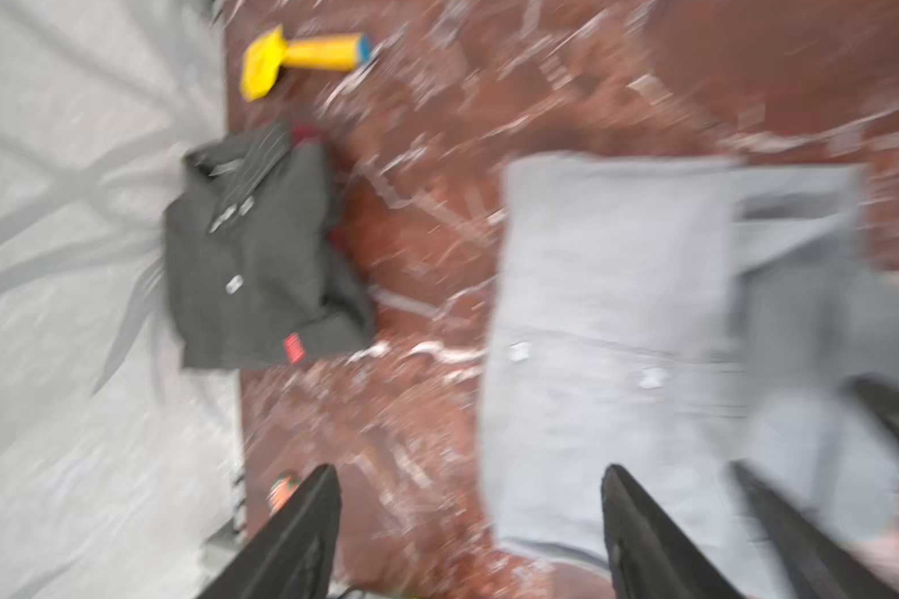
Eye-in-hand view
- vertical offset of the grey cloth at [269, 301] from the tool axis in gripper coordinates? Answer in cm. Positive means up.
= -11.1
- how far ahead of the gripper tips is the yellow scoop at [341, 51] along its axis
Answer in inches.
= 15.6
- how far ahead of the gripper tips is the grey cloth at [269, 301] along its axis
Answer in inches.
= 10.8
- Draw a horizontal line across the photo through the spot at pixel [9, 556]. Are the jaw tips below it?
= no
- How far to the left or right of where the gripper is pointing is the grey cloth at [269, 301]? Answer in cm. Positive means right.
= -19.9
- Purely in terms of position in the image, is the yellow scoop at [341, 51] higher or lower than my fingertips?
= higher
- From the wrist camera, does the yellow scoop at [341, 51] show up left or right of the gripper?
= left
